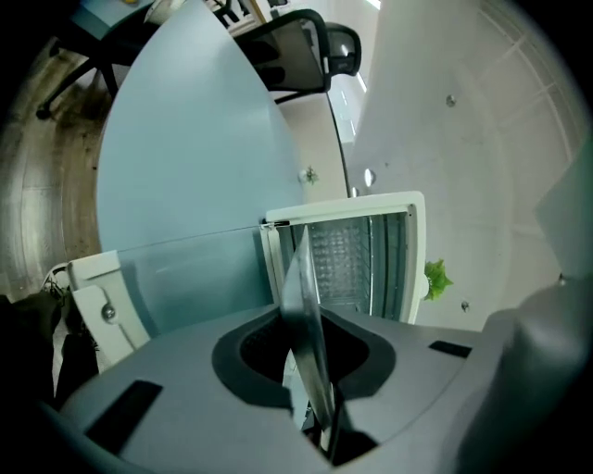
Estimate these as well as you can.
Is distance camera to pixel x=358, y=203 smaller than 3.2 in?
No
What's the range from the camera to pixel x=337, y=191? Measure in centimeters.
76.7 cm
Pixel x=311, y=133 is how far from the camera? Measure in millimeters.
740 mm
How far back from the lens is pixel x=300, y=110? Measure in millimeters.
725 mm
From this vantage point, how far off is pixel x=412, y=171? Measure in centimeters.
290.8 cm
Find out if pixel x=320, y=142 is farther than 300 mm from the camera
Yes
